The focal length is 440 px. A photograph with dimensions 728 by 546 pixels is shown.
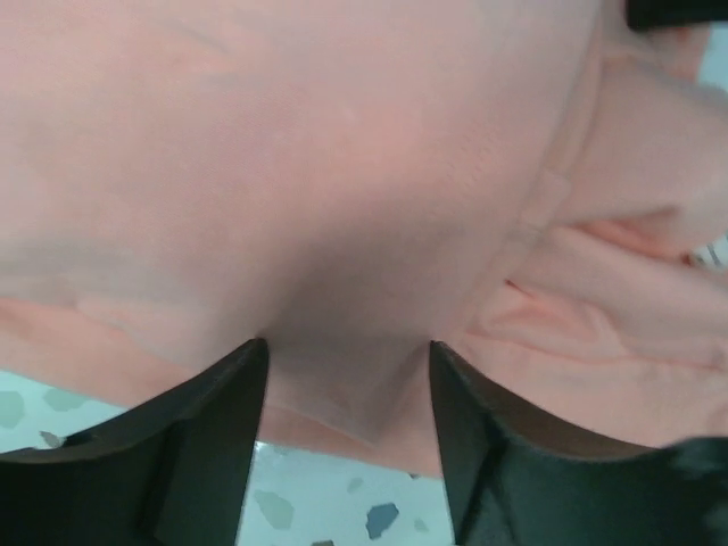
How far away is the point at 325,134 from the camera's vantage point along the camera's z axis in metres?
0.125

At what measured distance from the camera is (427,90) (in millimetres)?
124

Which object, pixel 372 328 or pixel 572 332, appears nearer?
pixel 372 328

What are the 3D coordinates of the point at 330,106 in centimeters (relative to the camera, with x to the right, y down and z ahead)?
(-1.2, -4.8, 12.5)

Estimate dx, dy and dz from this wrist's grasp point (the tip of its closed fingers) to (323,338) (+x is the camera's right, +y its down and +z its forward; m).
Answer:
(-0.008, -0.003, 0.005)

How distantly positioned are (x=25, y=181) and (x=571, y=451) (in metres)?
0.157

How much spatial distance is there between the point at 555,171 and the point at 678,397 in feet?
0.432

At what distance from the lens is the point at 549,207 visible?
0.430ft

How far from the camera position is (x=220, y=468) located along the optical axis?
9.9 centimetres

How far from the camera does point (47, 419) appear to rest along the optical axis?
17.7 centimetres

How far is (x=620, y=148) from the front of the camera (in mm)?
135

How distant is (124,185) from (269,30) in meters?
0.063

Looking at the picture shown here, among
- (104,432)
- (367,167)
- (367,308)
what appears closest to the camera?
(104,432)

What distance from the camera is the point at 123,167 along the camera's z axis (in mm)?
129

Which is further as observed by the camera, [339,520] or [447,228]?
[339,520]

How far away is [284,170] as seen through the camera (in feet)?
0.416

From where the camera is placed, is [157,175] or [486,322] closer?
[157,175]

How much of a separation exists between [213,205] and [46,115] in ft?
0.184

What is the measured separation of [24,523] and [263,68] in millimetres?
119

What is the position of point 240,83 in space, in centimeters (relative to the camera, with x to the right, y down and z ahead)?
(-3.8, -5.6, 12.8)

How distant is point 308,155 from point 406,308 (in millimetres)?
57

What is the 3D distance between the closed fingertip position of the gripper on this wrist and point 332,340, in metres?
0.008

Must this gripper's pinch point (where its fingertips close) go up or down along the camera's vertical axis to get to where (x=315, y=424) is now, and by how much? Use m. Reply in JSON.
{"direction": "down", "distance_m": 0.035}

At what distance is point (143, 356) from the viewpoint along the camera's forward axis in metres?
0.176

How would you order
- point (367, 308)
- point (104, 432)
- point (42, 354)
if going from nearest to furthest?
point (104, 432) < point (367, 308) < point (42, 354)

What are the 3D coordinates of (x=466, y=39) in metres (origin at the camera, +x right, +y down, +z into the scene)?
(0.027, -0.068, 0.126)

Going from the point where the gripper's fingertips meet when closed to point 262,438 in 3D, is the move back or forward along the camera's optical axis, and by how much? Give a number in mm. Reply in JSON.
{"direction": "forward", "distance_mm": 33}
